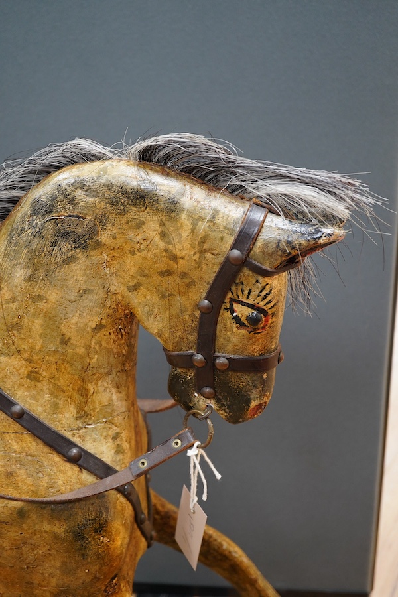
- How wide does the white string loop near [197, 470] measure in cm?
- about 2.8 cm
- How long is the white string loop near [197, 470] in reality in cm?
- about 6.4 cm
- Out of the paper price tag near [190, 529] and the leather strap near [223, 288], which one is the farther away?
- the paper price tag
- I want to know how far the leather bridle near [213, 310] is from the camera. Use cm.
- about 78.0 cm
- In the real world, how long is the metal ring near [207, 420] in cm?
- about 3.4 cm
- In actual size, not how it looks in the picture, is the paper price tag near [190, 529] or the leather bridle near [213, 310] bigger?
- the leather bridle
